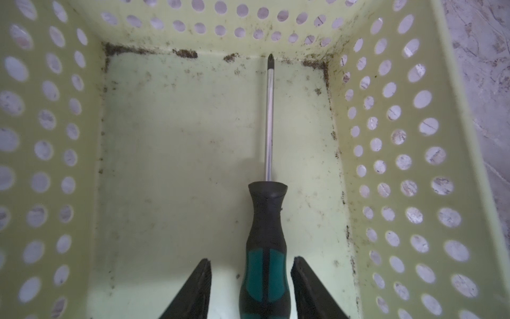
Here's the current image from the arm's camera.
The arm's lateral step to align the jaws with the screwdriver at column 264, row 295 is 6 mm to the right.
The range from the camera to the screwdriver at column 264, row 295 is 94 mm.
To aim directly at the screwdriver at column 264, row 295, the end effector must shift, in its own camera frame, down.
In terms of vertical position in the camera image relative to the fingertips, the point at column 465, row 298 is further down.
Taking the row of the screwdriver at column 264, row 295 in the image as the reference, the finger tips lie above it.
